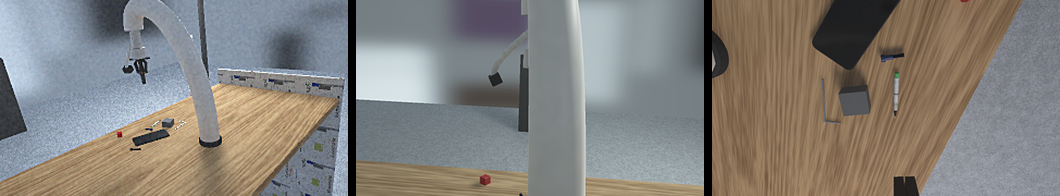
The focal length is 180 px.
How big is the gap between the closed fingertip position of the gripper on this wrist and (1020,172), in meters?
1.898

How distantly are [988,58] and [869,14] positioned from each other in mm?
197

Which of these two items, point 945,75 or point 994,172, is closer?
point 945,75

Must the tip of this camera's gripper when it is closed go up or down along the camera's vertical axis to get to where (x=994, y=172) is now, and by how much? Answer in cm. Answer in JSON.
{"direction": "down", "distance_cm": 56.8}

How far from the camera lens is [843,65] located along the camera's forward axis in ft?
0.963

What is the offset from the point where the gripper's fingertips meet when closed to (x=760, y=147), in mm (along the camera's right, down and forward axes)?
(-266, 51, 270)

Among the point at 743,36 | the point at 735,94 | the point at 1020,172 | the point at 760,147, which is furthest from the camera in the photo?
the point at 1020,172

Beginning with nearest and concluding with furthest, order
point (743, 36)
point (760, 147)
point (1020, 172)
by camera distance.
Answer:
point (743, 36)
point (760, 147)
point (1020, 172)

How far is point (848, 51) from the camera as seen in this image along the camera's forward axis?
0.284 meters

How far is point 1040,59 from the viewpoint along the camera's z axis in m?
1.132

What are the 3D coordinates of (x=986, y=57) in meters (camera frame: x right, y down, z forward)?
(0.159, -0.064, 0.294)

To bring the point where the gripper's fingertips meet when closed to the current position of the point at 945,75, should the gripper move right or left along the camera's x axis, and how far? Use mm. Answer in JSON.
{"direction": "right", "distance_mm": 89}

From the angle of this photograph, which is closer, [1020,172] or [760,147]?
[760,147]

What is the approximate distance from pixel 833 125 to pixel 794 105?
0.260ft

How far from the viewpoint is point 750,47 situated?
0.291 m

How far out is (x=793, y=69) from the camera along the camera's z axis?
0.306 metres

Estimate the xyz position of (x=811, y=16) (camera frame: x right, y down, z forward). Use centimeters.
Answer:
(-10.9, -12.0, 27.0)

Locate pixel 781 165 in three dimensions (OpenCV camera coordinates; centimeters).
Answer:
(-22.5, 14.6, 39.9)

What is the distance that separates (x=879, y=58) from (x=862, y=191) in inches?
12.45

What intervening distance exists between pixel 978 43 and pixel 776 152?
0.429m

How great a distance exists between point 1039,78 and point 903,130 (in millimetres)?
1272

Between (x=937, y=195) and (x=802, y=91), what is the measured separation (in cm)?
172.8

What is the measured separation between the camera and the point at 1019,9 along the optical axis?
3.325 ft

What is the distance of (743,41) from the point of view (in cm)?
28.7

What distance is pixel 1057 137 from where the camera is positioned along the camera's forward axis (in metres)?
1.379

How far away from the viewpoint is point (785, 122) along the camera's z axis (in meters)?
0.351
